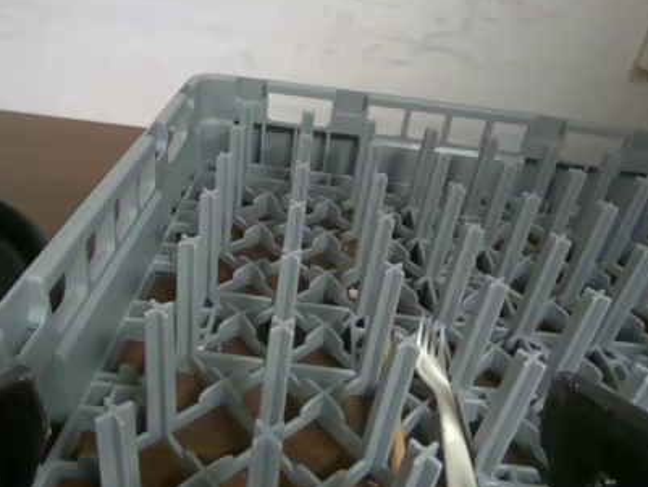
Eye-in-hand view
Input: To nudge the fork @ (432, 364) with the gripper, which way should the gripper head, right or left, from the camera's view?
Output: right
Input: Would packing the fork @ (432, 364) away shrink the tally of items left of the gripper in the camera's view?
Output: no
